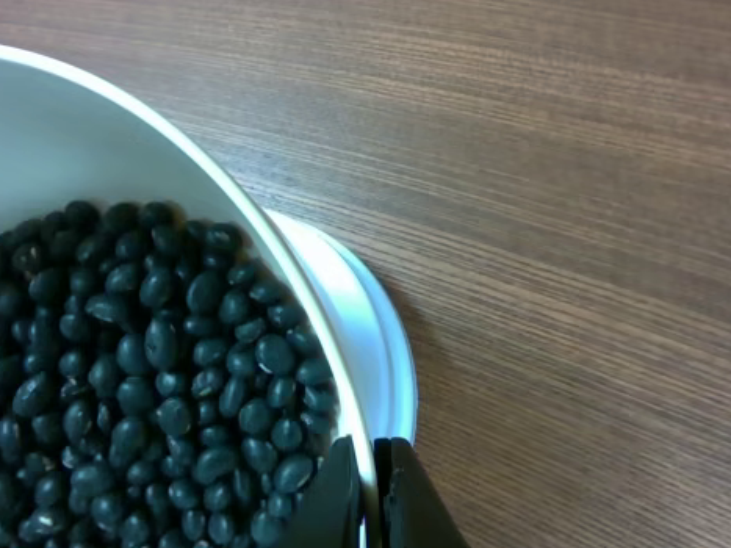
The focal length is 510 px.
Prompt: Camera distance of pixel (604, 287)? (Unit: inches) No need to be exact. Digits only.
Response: 7

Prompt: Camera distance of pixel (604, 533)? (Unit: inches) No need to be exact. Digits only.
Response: 6

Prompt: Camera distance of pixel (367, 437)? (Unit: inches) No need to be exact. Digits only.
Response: 3

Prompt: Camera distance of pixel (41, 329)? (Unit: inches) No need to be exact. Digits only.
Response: 5

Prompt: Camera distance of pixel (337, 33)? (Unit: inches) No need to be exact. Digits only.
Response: 10

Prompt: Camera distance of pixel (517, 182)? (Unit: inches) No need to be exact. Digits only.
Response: 8

